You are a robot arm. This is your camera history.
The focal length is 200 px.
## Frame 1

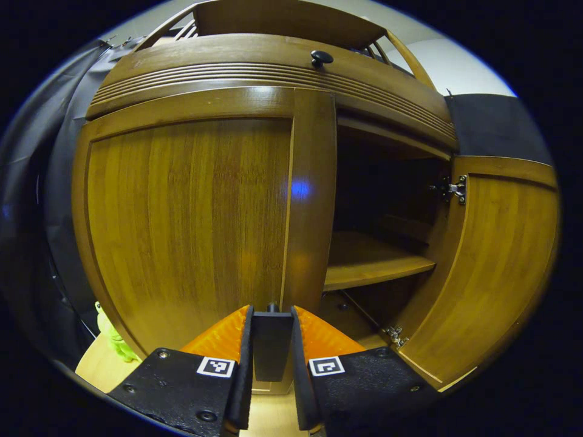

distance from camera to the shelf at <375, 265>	10.6 inches
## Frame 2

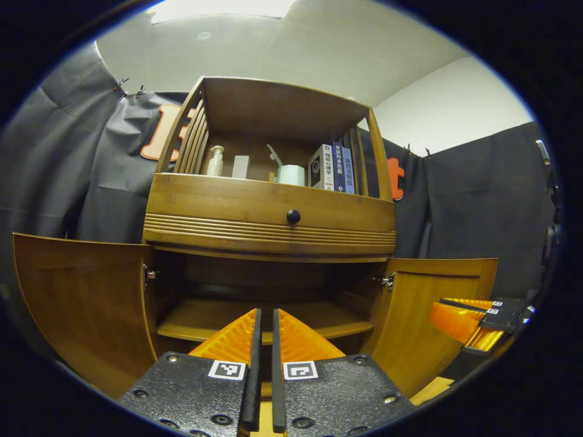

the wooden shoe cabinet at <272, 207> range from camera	13.3 inches
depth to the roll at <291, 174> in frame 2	20.5 inches
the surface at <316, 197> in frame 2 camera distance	14.4 inches
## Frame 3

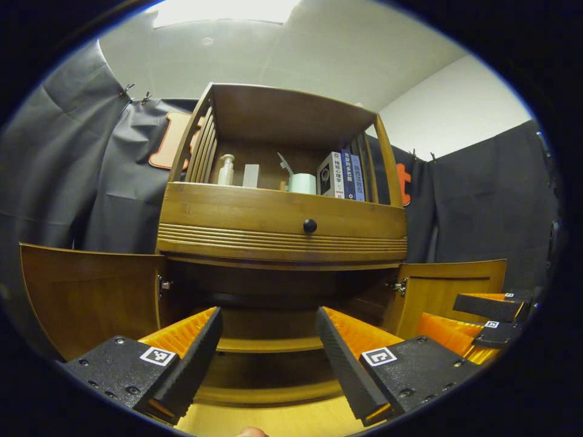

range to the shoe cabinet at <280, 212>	13.4 inches
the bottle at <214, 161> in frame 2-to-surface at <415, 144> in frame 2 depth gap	20.1 inches
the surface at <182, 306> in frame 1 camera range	5.9 inches
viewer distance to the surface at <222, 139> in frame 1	5.0 inches
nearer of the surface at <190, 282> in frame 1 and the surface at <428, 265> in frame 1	the surface at <190, 282> in frame 1
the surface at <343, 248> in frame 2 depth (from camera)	14.2 inches
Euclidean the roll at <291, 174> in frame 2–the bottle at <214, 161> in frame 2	10.1 inches
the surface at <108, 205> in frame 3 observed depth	16.9 inches
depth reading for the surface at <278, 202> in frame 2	13.5 inches
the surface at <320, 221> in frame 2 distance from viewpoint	14.1 inches
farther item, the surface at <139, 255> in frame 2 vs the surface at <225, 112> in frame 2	the surface at <225, 112> in frame 2
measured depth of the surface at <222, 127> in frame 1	4.9 inches
